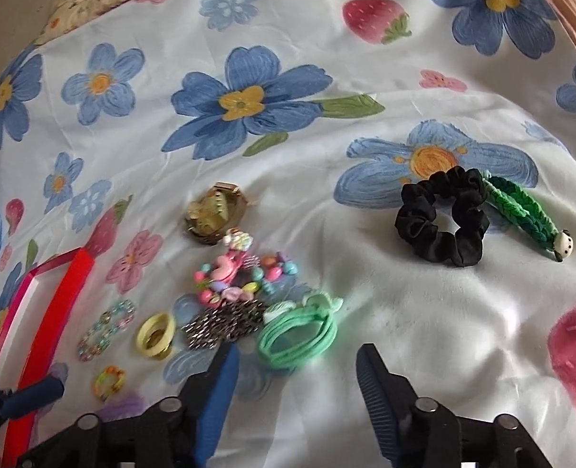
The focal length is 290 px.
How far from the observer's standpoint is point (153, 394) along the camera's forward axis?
0.148m

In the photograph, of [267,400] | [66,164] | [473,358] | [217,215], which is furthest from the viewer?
[66,164]

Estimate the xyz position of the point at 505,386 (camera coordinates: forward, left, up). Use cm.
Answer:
(8.7, -9.5, -6.2)

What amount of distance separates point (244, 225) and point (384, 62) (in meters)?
0.361

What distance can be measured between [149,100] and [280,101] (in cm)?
24.0

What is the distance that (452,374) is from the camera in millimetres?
106

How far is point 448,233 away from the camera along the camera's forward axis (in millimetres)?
145

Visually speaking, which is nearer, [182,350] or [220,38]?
[182,350]

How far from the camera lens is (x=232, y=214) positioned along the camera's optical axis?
0.239 m

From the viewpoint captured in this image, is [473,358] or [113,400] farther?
[113,400]

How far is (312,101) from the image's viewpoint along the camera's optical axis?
37.0 cm

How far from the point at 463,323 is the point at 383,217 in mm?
89

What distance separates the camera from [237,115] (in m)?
0.414

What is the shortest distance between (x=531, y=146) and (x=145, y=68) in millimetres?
572

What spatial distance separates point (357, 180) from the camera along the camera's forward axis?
22.7cm

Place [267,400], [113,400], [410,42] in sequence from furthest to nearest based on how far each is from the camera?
[410,42] > [113,400] > [267,400]

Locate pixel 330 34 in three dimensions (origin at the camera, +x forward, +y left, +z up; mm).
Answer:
(407, -67, 341)

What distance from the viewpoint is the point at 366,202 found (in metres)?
0.205

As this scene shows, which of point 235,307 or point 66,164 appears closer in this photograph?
point 235,307

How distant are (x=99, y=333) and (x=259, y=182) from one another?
20.3 centimetres

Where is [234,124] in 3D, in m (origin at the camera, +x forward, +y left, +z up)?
(0.400, 0.077, 0.161)

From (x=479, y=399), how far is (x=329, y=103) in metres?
0.359

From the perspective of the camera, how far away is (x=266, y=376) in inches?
5.47
